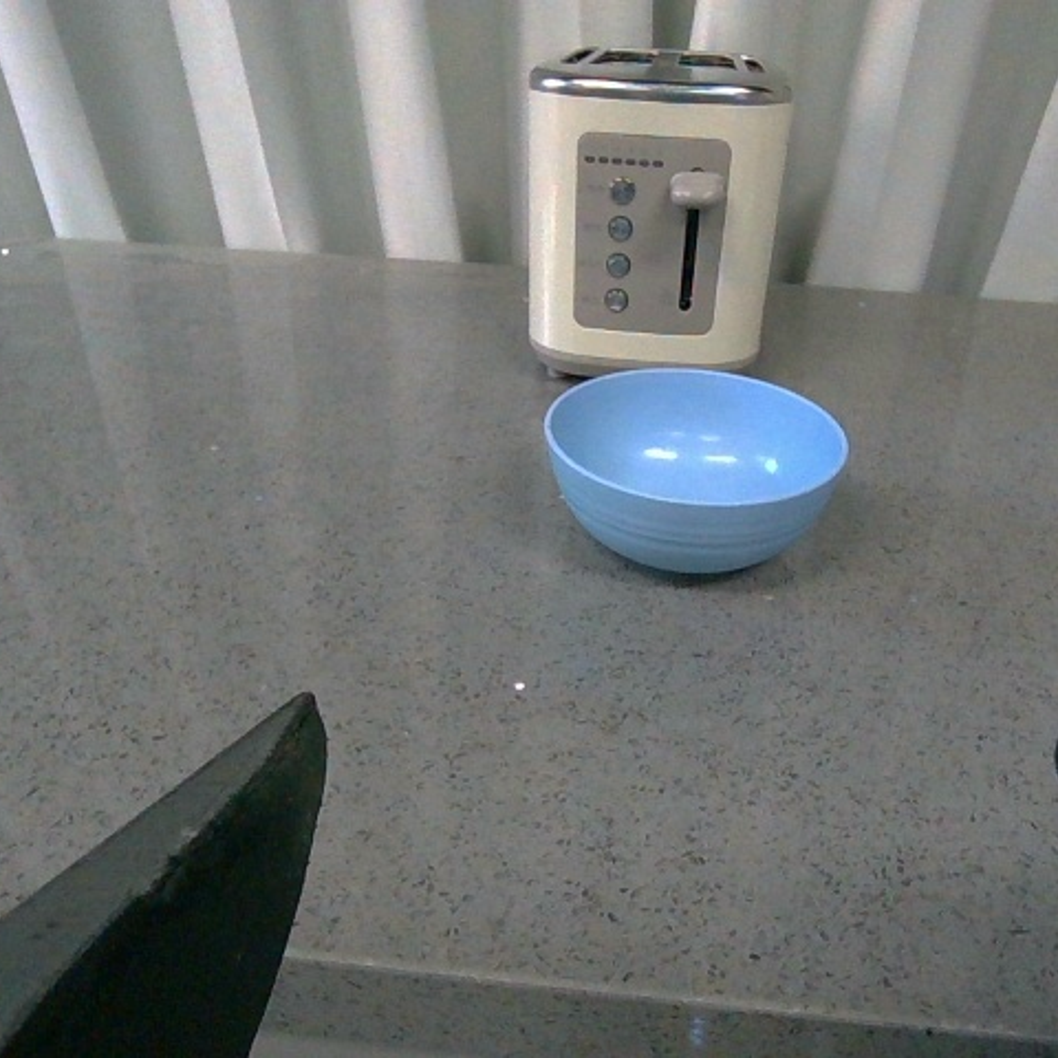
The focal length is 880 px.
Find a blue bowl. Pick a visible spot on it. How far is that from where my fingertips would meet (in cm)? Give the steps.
Where the fingertips would meet: pixel (677, 727), depth ≈ 10.2 cm
Blue bowl: pixel (697, 472), depth ≈ 44.7 cm
Ahead = object depth - fingertip depth = 44.7 - 10.2 = 34.5 cm
Right of the fingertips ≈ 4.0 cm
Down from the fingertips ≈ -5.7 cm
Straight-line distance = √(ahead² + right² + down²) = √(34.5² + 4.0² + (-5.7)²) = 35.2 cm
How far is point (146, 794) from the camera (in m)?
0.279
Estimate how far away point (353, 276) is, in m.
0.768
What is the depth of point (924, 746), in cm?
30.8
